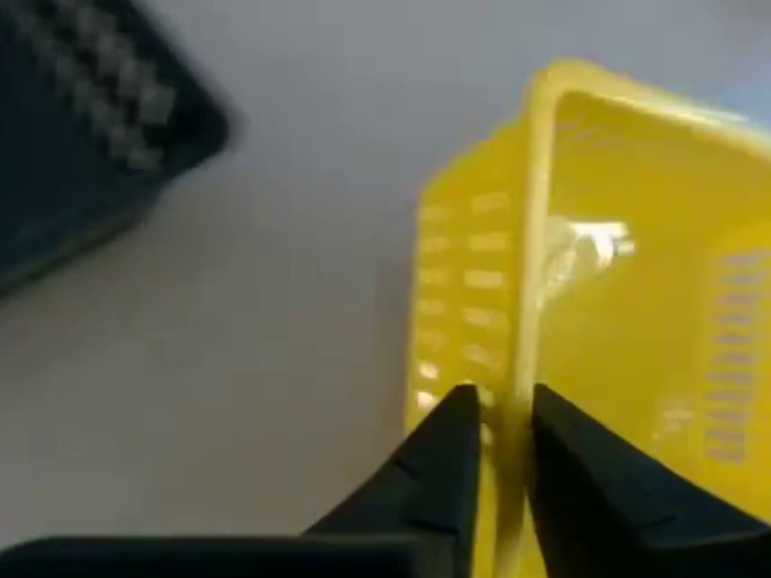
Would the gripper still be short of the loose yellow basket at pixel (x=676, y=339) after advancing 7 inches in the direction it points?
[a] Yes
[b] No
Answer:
[b]
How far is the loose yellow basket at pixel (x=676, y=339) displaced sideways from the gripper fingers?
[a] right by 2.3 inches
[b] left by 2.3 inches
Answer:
[a]
